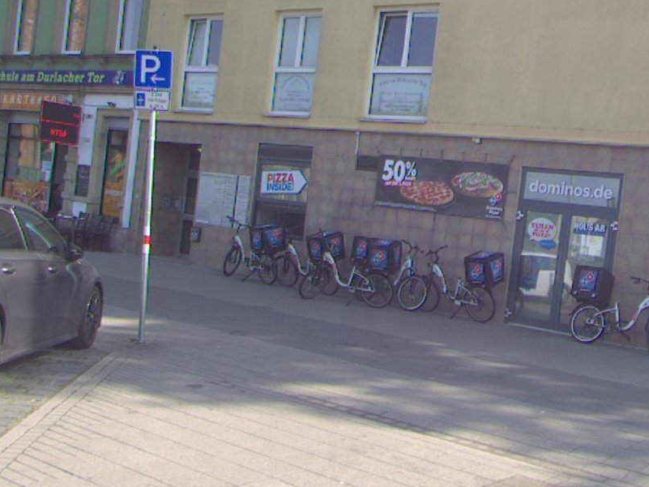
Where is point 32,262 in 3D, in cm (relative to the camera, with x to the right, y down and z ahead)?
(-231, 15, 710)

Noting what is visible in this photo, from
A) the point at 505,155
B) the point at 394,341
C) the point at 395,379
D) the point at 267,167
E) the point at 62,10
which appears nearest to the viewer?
the point at 395,379

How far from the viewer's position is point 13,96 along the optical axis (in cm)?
2476

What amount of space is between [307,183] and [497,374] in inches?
359

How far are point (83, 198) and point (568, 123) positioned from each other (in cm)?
1389

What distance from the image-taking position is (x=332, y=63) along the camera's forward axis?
1718 centimetres

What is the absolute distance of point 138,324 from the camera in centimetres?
1088

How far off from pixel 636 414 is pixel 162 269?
12541 mm

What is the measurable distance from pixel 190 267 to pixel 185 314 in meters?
7.14

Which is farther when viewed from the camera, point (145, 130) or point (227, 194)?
point (145, 130)

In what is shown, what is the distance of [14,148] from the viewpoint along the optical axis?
2601 cm

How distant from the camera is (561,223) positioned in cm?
1362

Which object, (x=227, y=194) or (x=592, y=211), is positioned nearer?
(x=592, y=211)

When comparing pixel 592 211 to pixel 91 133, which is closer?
pixel 592 211

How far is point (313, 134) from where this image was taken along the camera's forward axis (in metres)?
17.5

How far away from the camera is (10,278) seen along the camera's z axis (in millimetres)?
6654

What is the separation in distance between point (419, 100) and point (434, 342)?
604 centimetres

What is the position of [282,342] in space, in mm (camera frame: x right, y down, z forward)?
(-501, 1216, 10456)

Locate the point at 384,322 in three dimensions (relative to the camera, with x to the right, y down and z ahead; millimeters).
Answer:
(996, 1232, 13029)

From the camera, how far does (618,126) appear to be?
12917mm

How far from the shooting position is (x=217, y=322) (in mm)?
11695

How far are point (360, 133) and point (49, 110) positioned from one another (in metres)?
9.26

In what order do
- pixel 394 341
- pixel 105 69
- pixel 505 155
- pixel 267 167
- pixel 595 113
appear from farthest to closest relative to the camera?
pixel 105 69
pixel 267 167
pixel 505 155
pixel 595 113
pixel 394 341
